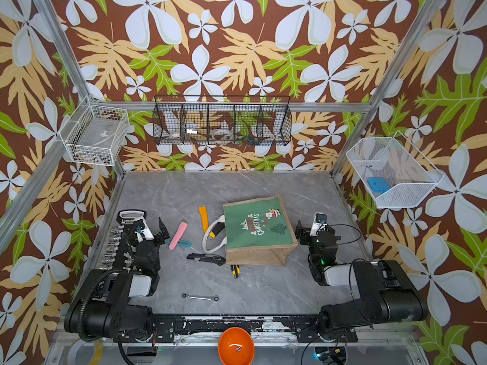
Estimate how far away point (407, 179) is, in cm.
78.1
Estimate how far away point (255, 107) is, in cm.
93.3
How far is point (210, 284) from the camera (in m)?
0.855
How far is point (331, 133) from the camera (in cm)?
107.8
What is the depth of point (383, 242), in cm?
89.8
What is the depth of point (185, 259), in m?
0.914
